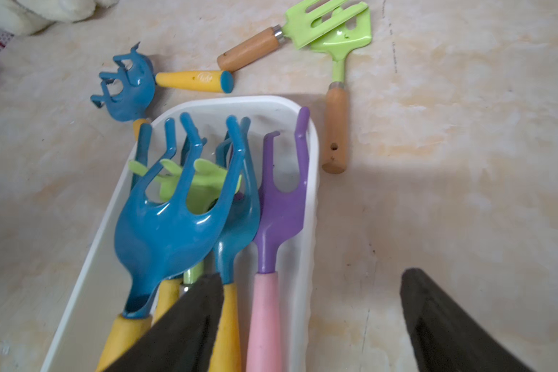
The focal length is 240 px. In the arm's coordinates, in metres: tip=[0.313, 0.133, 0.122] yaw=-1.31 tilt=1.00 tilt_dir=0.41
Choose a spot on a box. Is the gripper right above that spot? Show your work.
Box: at (241, 101)
Where the gripper would land: (340, 295)
Error right in the picture ≈ -0.069 m
Error up in the picture ≈ 0.133 m
Picture right, in the arm's axes = (cos(yaw), sin(yaw)) = (cos(-1.31), sin(-1.31)) = (0.258, -0.966)
Picture up, in the arm's axes = (-sin(yaw), cos(yaw)) = (0.966, 0.258)
Move = error right * picture right + error up * picture up = -0.069 * (0.258, -0.966) + 0.133 * (0.966, 0.258) = (0.111, 0.101) m
New position = tip + move = (0.313, 0.133) + (0.111, 0.101) = (0.424, 0.234) m
Distance to move = sqrt(0.111^2 + 0.101^2) = 0.150 m
Lined up (within 0.02 m)? 0.150 >= 0.02, so no
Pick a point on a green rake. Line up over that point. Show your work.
Green rake: at (307, 26)
Where the gripper would land: (340, 295)
Error right in the picture ≈ -0.021 m
Error up in the picture ≈ 0.259 m
Picture right, in the arm's axes = (cos(yaw), sin(yaw)) = (cos(-1.31), sin(-1.31)) = (0.258, -0.966)
Picture up, in the arm's axes = (-sin(yaw), cos(yaw)) = (0.966, 0.258)
Move = error right * picture right + error up * picture up = -0.021 * (0.258, -0.966) + 0.259 * (0.966, 0.258) = (0.245, 0.087) m
New position = tip + move = (0.313, 0.133) + (0.245, 0.087) = (0.558, 0.220) m
Distance to move = sqrt(0.245^2 + 0.087^2) = 0.260 m
Lined up before moving (within 0.02 m)? 0.260 >= 0.02, so no
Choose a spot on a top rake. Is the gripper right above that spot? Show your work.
Top rake: at (171, 223)
Where the gripper would land: (340, 295)
Error right in the picture ≈ -0.093 m
Error up in the picture ≈ 0.034 m
Picture right, in the arm's axes = (cos(yaw), sin(yaw)) = (cos(-1.31), sin(-1.31)) = (0.258, -0.966)
Picture up, in the arm's axes = (-sin(yaw), cos(yaw)) = (0.966, 0.258)
Move = error right * picture right + error up * picture up = -0.093 * (0.258, -0.966) + 0.034 * (0.966, 0.258) = (0.009, 0.099) m
New position = tip + move = (0.313, 0.133) + (0.009, 0.099) = (0.322, 0.232) m
Distance to move = sqrt(0.009^2 + 0.099^2) = 0.099 m
Lined up (within 0.02 m)? 0.099 >= 0.02, so no
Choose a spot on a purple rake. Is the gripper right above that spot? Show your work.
Purple rake: at (282, 209)
Where the gripper would land: (340, 295)
Error right in the picture ≈ -0.035 m
Error up in the picture ≈ 0.052 m
Picture right, in the arm's axes = (cos(yaw), sin(yaw)) = (cos(-1.31), sin(-1.31)) = (0.258, -0.966)
Picture up, in the arm's axes = (-sin(yaw), cos(yaw)) = (0.966, 0.258)
Move = error right * picture right + error up * picture up = -0.035 * (0.258, -0.966) + 0.052 * (0.966, 0.258) = (0.041, 0.047) m
New position = tip + move = (0.313, 0.133) + (0.041, 0.047) = (0.354, 0.180) m
Distance to move = sqrt(0.041^2 + 0.047^2) = 0.062 m
Lined up (within 0.02 m)? 0.062 >= 0.02, so no
